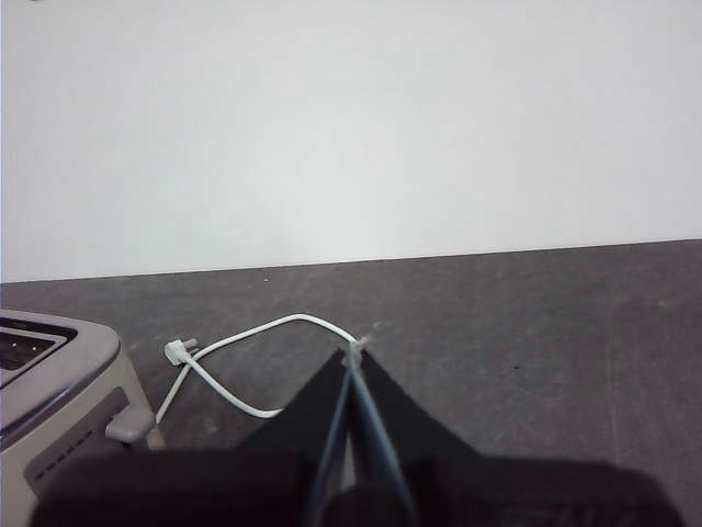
need to line up on the toaster located at (55,385), how much each way
I need it in cm. Number only. Count right and down as positive.
Answer:
(-20.5, +12.7)
Teleop check — nudging the hand 40 centimetres forward, would it still be short of the toaster located at (55,385)? (yes/no)
Answer:
no
